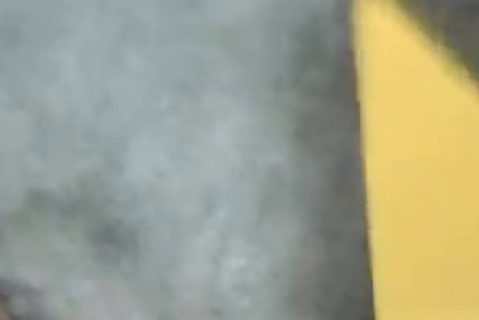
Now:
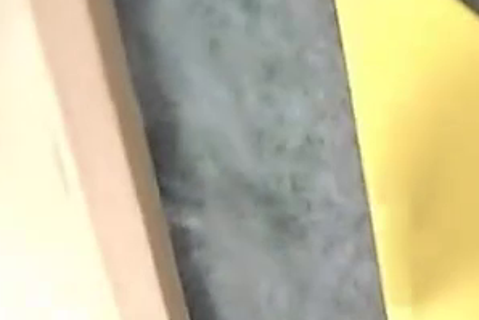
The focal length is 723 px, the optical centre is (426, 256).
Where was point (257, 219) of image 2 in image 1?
[54, 240]
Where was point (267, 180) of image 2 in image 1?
[41, 189]
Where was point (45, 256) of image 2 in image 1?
out of view
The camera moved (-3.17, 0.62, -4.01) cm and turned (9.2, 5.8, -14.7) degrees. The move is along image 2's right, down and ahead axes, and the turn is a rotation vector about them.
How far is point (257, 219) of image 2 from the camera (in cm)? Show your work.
Match in image 1: (54, 240)
Lens distortion: small
Without the rotation = (54, 240) rotated by (-9.2, -5.8, 14.7) degrees = (-40, 248)
Parallax in x = -40 - 257 = -297 px
Pixels from centre = -40 - 426 = -466 px
Depth = (focal length * move right - pixels from centre * move ahead) / parallax = (723 * (-3.17) - (-466) * (-4.01)) / (-297) = (-2291.91 - 1868.66) / (-297) = -4160.57 / (-297) = 14.0 cm
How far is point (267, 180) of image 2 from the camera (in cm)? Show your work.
Match in image 1: (41, 189)
Lens distortion: small
Without the rotation = (41, 189) rotated by (-9.2, -5.8, 14.7) degrees = (-35, 194)
Parallax in x = -35 - 267 = -302 px
Pixels from centre = -35 - 426 = -461 px
Depth = (focal length * move right - pixels from centre * move ahead) / parallax = (723 * (-3.17) - (-461) * (-4.01)) / (-302) = (-2291.91 - 1848.61) / (-302) = -4140.52 / (-302) = 13.7 cm
